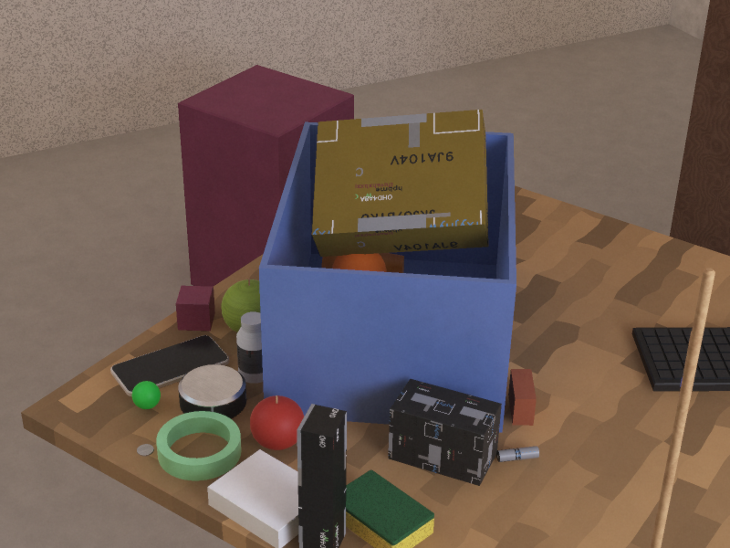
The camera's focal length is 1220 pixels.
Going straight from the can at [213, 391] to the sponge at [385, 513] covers 0.30 m.
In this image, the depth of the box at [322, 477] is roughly 1.28 m.
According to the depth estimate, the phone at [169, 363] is 1.62 m from the camera.
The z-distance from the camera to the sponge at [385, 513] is 1.36 m.
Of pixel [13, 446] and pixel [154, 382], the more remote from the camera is pixel [13, 446].
